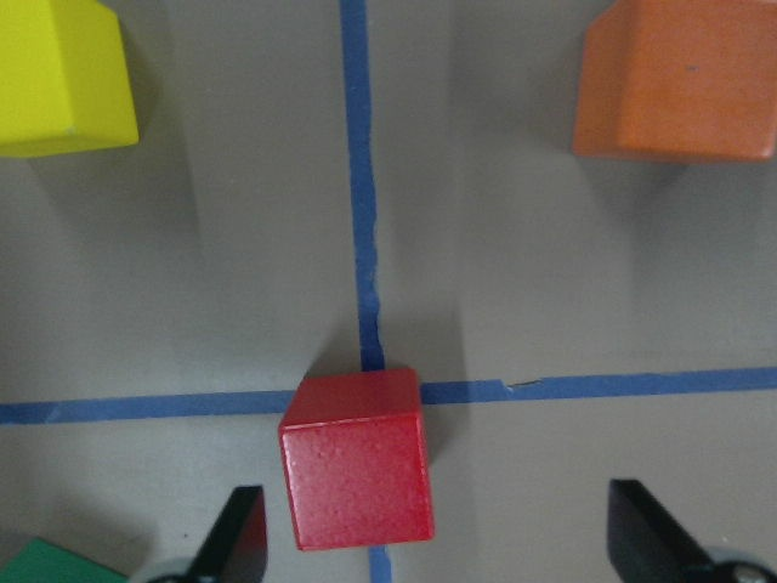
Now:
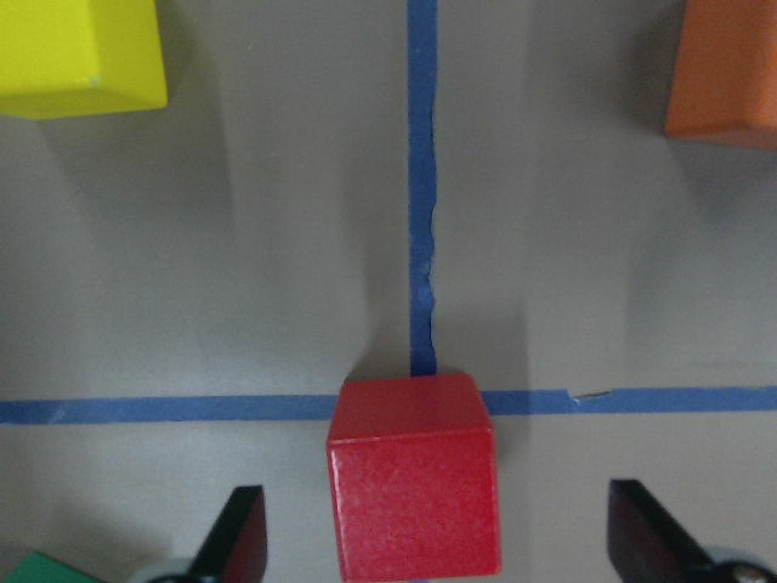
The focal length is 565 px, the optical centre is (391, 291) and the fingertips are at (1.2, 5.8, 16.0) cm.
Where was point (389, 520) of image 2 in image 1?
[334, 495]
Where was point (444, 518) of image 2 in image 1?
[382, 491]
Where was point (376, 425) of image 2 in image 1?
[322, 413]
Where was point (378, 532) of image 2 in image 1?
[326, 505]
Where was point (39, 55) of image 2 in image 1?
[22, 109]
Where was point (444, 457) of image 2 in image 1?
[379, 438]
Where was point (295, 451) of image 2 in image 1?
[263, 440]
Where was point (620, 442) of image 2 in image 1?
[551, 425]
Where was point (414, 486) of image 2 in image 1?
[355, 464]
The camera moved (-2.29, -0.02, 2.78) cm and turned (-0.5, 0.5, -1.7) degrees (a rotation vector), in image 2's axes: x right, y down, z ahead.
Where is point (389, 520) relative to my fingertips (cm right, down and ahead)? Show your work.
In image 1: (334, 495)
Lens distortion: small
Without the rotation = (334, 495) rotated by (0.5, -0.5, 1.7) degrees = (323, 488)
Disparity in x = 323 - 389 = -66 px
Pixels from centre = 323 - 391 = -68 px
Depth = (focal length * move right - pixels from centre * move ahead) / disparity = (565 * (-2.29) - (-68) * 2.78) / (-66) = (-1293.85 - (-189.04)) / (-66) = -1104.81 / (-66) = 16.7 cm
Right of the camera = (x - centre x) * depth / focal length = (389 - 391) * 16.7 / 565 = -0.1 cm
Down from the camera = (y - centre y) * depth / focal length = (520 - 291) * 16.7 / 565 = 6.8 cm
Offset = (right, down, depth) - fingertips = (-0.1, 6.8, 16.7) - (1.2, 5.8, 16.0) = (-1.3, 1.0, 0.7) cm
Between the fingers? maybe
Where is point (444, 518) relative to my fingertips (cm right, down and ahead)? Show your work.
In image 1: (382, 491)
Lens distortion: small
Without the rotation = (382, 491) rotated by (0.5, -0.5, 1.7) degrees = (371, 485)
Disparity in x = 371 - 444 = -73 px
Pixels from centre = 371 - 391 = -20 px
Depth = (focal length * move right - pixels from centre * move ahead) / disparity = (565 * (-2.29) - (-20) * 2.78) / (-73) = (-1293.85 - (-55.6)) / (-73) = -1238.25 / (-73) = 17.0 cm
Right of the camera = (x - centre x) * depth / focal length = (444 - 391) * 17.0 / 565 = 1.6 cm
Down from the camera = (y - centre y) * depth / focal length = (518 - 291) * 17.0 / 565 = 6.8 cm
Offset = (right, down, depth) - fingertips = (1.6, 6.8, 17.0) - (1.2, 5.8, 16.0) = (0.4, 1.0, 1.0) cm
Between the fingers? maybe
